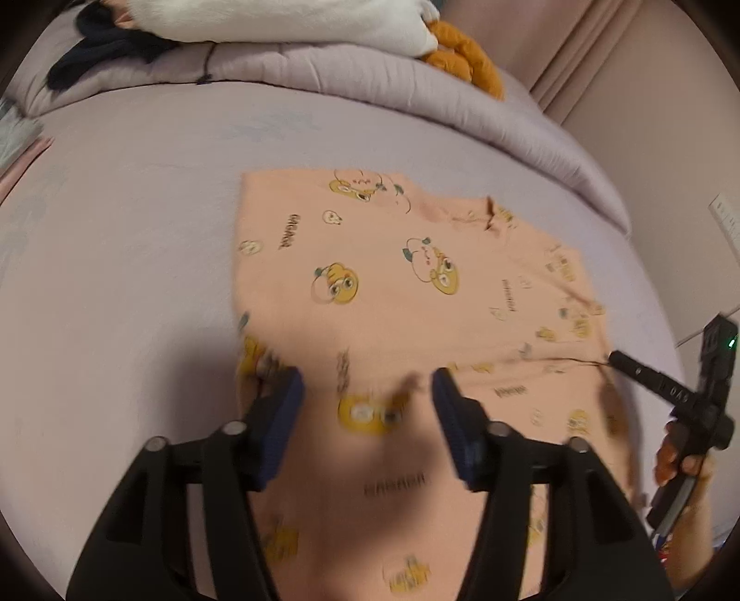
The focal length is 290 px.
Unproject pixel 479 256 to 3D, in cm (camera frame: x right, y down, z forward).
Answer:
(9.2, -4.0, 22.7)

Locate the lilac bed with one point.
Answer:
(115, 277)

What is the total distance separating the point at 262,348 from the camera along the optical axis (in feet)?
0.439

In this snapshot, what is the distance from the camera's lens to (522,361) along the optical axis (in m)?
0.189

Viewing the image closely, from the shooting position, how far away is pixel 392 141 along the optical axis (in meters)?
0.297

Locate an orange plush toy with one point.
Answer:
(462,55)

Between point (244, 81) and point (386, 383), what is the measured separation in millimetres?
429

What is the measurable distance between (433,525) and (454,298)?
14.6 cm

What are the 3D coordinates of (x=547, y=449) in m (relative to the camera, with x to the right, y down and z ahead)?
(0.057, 0.047, 0.071)

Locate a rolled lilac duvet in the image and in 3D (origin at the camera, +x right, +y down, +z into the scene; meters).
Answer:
(370, 78), at (-0.002, -0.312, 0.304)

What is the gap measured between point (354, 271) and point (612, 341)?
342 mm

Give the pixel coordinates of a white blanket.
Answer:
(277, 18)

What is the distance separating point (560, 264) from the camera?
27.4 cm

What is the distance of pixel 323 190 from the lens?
0.200 metres

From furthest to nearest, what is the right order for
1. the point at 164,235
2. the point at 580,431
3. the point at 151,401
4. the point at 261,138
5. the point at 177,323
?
the point at 261,138 → the point at 580,431 → the point at 164,235 → the point at 177,323 → the point at 151,401

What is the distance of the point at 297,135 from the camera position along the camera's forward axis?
0.248 m

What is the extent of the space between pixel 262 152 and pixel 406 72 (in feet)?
0.870

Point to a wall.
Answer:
[670,138]

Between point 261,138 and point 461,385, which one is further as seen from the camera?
point 261,138

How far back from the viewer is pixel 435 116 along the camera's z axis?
0.354 m

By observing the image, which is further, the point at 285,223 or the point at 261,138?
the point at 261,138

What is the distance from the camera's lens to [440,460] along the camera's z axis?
13.5 cm
